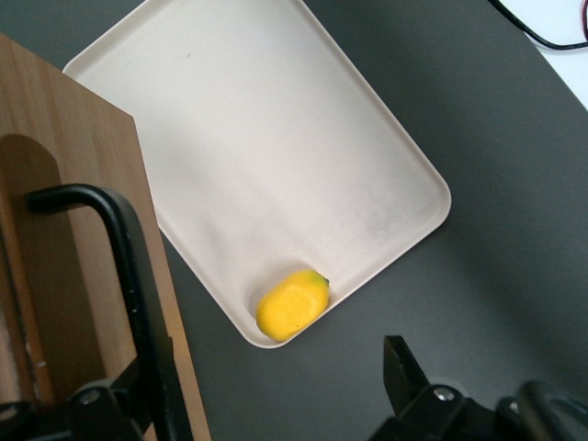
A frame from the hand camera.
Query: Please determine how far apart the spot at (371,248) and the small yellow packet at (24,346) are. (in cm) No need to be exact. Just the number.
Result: Small yellow packet not visible
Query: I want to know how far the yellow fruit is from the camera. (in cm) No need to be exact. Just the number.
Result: 34
